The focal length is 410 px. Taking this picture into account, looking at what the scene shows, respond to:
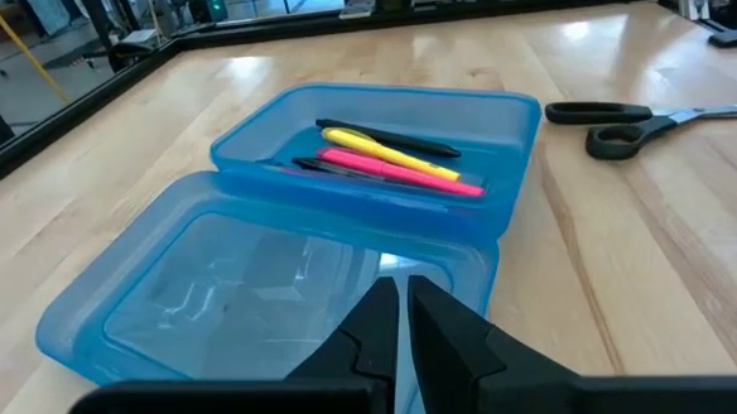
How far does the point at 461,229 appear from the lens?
0.228m

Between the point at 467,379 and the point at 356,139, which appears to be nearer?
the point at 467,379

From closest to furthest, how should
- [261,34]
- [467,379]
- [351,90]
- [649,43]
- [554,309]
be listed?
[467,379] < [554,309] < [351,90] < [649,43] < [261,34]

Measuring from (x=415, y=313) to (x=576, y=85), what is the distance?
0.387m

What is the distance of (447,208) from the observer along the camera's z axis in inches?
8.84

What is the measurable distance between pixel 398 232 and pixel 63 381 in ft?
0.644

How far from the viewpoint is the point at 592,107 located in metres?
0.331

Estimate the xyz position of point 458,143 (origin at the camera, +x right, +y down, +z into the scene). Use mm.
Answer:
(73, -51, 333)

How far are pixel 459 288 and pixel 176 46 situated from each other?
0.676 meters

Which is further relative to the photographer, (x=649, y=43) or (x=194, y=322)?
(x=649, y=43)

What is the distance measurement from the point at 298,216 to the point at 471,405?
22.4 centimetres

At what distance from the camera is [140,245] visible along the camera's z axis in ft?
0.855

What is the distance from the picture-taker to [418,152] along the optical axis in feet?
1.074

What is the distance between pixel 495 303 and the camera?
0.691 ft

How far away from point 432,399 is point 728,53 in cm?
51.2

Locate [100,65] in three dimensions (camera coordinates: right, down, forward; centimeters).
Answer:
(-221.0, -117.0, 331.5)

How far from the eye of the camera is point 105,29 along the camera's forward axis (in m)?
3.269

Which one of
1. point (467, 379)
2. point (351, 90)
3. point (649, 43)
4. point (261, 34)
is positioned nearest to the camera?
point (467, 379)

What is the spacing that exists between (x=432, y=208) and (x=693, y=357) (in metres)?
0.133

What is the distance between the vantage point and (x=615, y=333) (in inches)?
7.43

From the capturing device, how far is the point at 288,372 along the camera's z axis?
0.191m

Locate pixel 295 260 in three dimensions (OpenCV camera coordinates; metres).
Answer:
(-0.045, 0.033, 0.250)

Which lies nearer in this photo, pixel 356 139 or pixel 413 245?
pixel 413 245
